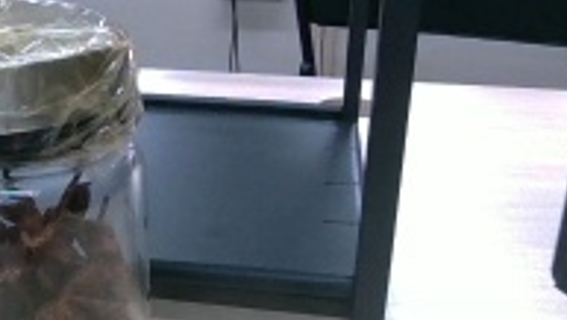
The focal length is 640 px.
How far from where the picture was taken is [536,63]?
5.688 feet

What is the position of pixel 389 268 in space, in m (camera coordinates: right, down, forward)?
(0.037, 0.039, 0.242)

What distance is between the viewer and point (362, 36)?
0.448m

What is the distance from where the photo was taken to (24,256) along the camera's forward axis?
0.147 m

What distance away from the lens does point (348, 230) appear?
310 mm

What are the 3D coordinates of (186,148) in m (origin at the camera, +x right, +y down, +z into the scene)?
(-0.062, -0.007, 0.397)

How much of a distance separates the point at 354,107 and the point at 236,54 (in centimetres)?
135.7

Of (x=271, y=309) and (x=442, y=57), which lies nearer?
(x=271, y=309)

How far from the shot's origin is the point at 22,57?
0.440ft

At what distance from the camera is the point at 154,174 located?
35.5cm

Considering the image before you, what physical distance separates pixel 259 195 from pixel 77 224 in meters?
0.192

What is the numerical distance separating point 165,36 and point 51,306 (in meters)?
1.684

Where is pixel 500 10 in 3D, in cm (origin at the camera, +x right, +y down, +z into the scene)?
(34.7, -24.5, 108.5)

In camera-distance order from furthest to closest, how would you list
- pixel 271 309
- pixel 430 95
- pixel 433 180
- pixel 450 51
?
pixel 450 51 > pixel 430 95 > pixel 433 180 > pixel 271 309

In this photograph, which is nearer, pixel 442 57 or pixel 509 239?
pixel 509 239

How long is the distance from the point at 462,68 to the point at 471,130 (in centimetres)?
131.5

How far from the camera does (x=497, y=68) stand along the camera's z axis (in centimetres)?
174.5

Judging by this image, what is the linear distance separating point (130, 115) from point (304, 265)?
138mm

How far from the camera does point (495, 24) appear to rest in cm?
110.4

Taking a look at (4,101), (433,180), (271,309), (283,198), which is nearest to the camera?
(4,101)

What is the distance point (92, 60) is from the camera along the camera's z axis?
0.142 meters

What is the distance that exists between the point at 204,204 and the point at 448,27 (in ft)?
2.980
